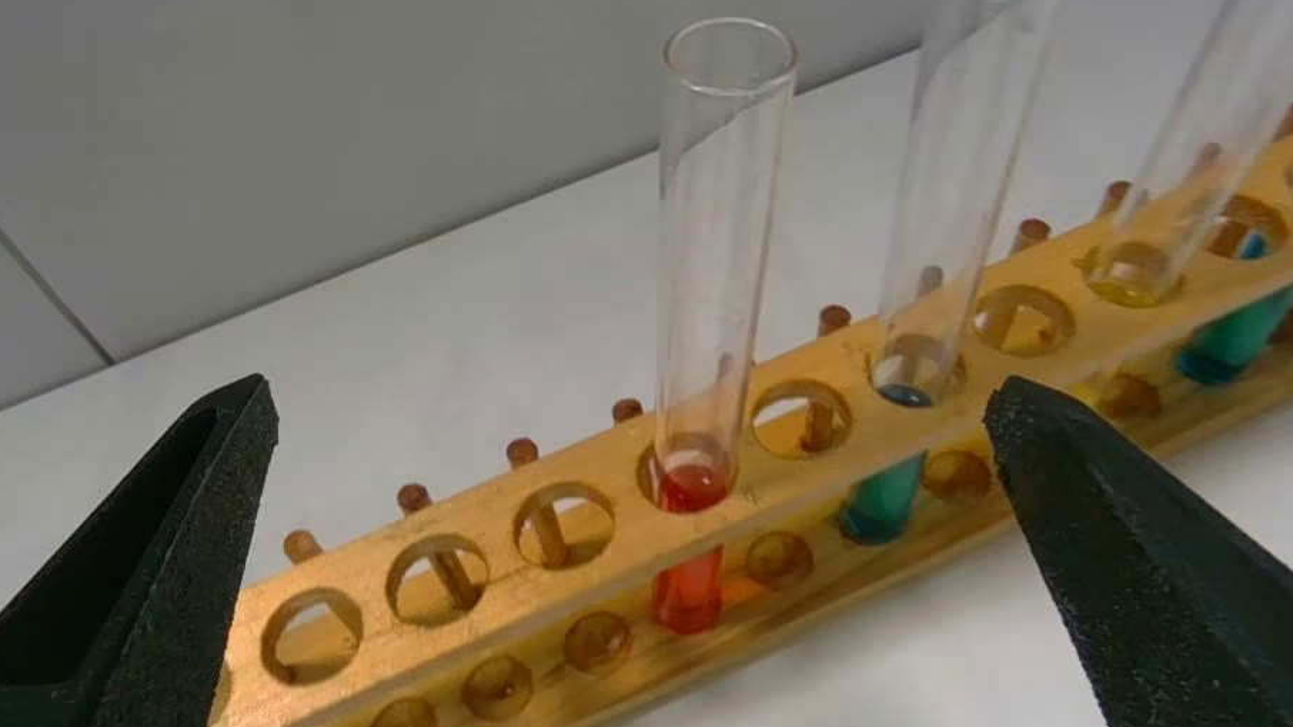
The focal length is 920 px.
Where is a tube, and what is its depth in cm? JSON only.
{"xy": [727, 56], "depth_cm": 12.6}
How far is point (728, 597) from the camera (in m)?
0.260
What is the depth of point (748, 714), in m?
0.258
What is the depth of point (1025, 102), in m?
0.139
